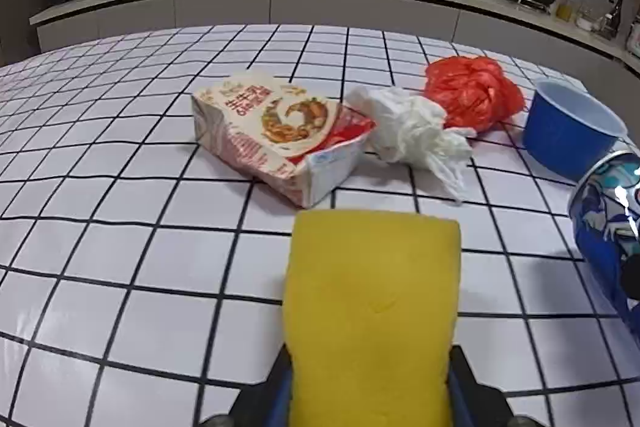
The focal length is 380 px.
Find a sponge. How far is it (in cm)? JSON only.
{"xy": [371, 282], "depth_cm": 11.9}
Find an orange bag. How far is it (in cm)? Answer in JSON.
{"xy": [476, 97], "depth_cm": 24.2}
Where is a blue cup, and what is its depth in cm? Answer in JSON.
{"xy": [571, 130], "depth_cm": 22.3}
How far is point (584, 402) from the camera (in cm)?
13.7
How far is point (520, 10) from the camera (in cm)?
128.4
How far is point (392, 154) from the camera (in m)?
0.204
